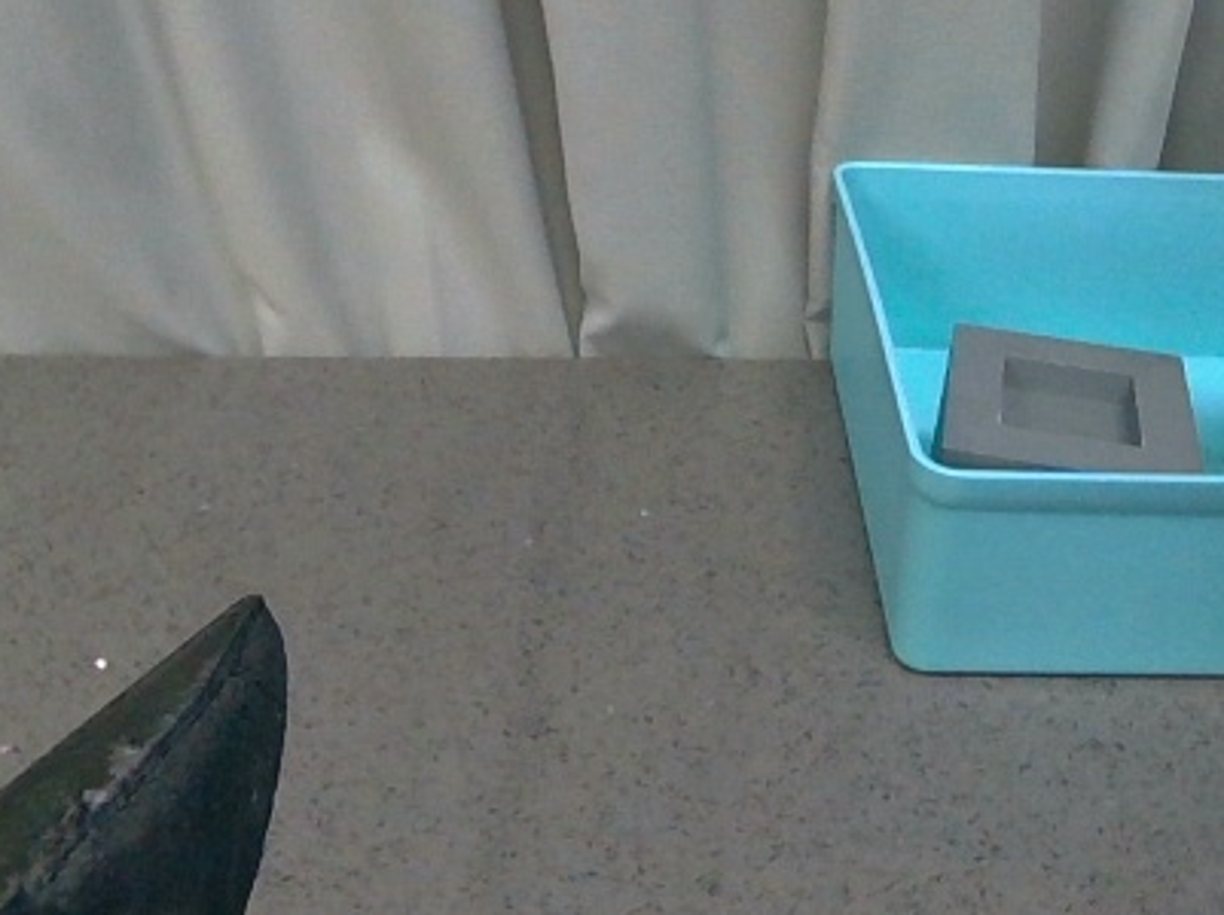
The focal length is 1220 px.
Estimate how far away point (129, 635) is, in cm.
46.0
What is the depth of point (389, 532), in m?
0.513
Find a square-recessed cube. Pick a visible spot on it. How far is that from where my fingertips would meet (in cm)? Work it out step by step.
Where the fingertips would meet: at (787, 625), depth ≈ 10.2 cm
Square-recessed cube: at (1036, 401), depth ≈ 47.2 cm
Ahead = object depth − fingertip depth = 47.2 − 10.2 = 37.0 cm
Right of the fingertips ≈ 13.4 cm
Down from the fingertips ≈ -2.0 cm
Straight-line distance = √(ahead² + right² + down²) = √(37.0² + 13.4² + (-2.0)²) = 39.4 cm
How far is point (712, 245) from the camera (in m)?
0.597
